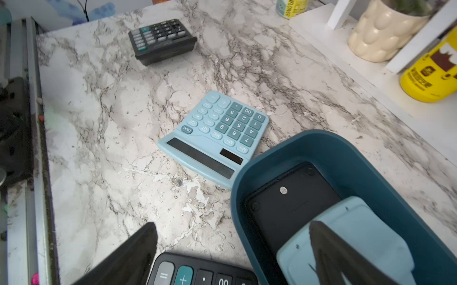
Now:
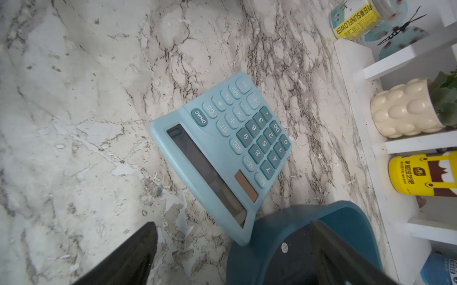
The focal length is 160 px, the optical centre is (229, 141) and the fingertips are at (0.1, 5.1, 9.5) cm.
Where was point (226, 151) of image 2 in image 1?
[209, 141]
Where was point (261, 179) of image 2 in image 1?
[241, 148]
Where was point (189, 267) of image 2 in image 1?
[213, 223]
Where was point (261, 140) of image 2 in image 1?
[236, 123]
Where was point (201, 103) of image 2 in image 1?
[186, 121]
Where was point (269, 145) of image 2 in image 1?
[244, 124]
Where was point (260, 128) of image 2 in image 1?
[233, 117]
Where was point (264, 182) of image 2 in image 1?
[245, 149]
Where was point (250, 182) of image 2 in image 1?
[234, 152]
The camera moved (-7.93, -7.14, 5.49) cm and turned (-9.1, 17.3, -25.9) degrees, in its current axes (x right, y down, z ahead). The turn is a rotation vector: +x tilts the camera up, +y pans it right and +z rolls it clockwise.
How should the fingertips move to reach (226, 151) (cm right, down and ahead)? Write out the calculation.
Same point in image 1: (209, 141)
Lens distortion: small
With the camera's turn undone = (209, 141) rotated by (9.1, -17.3, 25.9) degrees = (166, 94)
Parallax in x = 166 − 226 = -60 px
Pixels from centre = 166 − 229 = -63 px
Depth = (focal length × move right − pixels from centre × move ahead) / parallax = (160 × (-7.93) − (-63) × 5.49) / (-60) = (-1268.8 − (-345.87)) / (-60) = -922.93 / (-60) = 15.4 cm
Right of the camera = (x − centre x) × depth / focal length = (226 − 229) × 15.4 / 160 = -0.3 cm
Down from the camera = (y − centre y) × depth / focal length = (151 − 141) × 15.4 / 160 = 1.0 cm
From the fingertips = (right, down, depth) − fingertips = (-0.3, 1.0, 15.4) − (0.1, 5.1, 9.5) = (-0.4, -4.1, 5.9) cm
Between the fingers? no
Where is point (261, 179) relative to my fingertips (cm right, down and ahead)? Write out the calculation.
Same point in image 1: (241, 148)
Lens distortion: small
With the camera's turn undone = (241, 148) rotated by (9.1, -17.3, 25.9) degrees = (195, 117)
Parallax in x = 195 − 261 = -66 px
Pixels from centre = 195 − 229 = -34 px
Depth = (focal length × move right − pixels from centre × move ahead) / parallax = (160 × (-7.93) − (-34) × 5.49) / (-66) = (-1268.8 − (-186.66)) / (-66) = -1082.14 / (-66) = 16.4 cm
Right of the camera ≈ 3.2 cm
Down from the camera ≈ 3.6 cm
From the fingertips = (right, down, depth) − fingertips = (3.2, 3.6, 16.4) − (0.1, 5.1, 9.5) = (3.1, -1.5, 6.9) cm
Between the fingers? no
